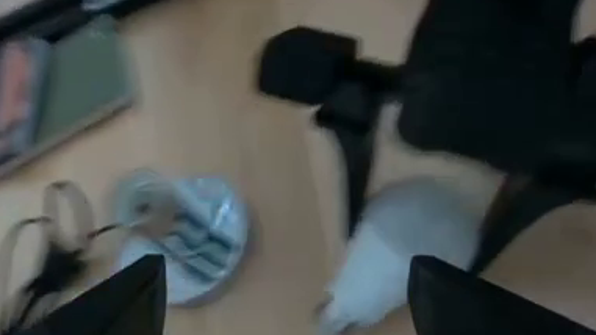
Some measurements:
- Going sideways from the right border of the picture to the bulb near (391, 255), would the path cross the socket near (190, 234)'s horizontal position?
[A] yes [B] no
- B
- Suppose the bulb near (391, 255) was accidentally set down in the socket near (190, 234)'s spot. To return it, should it go right or left in this view?
[A] right [B] left
- A
